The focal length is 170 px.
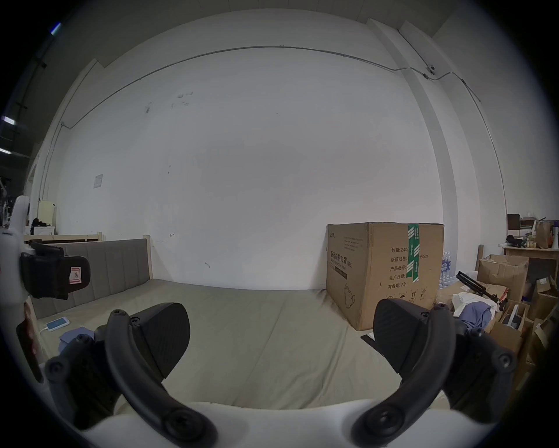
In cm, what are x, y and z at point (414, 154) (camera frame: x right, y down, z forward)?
(139.8, -72.4, 123.2)

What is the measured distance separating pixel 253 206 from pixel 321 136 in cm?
81.5

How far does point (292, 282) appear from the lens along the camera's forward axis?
1.206m

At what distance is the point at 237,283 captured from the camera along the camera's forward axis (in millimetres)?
1199

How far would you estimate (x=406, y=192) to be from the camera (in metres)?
1.226

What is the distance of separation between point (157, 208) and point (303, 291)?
1.405 m

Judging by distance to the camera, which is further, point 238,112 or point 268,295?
point 238,112

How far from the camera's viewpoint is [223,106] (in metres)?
1.239

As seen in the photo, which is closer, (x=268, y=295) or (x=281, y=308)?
(x=281, y=308)

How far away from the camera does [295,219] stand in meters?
1.222

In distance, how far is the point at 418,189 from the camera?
122.7cm

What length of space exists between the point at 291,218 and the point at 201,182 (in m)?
0.778

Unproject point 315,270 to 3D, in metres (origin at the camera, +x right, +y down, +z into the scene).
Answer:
(0.277, 0.351, 1.213)

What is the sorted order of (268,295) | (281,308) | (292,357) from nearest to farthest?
(292,357) → (281,308) → (268,295)

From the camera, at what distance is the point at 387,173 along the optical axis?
1230mm

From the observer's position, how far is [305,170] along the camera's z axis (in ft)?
4.039

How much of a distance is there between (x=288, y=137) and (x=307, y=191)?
477mm

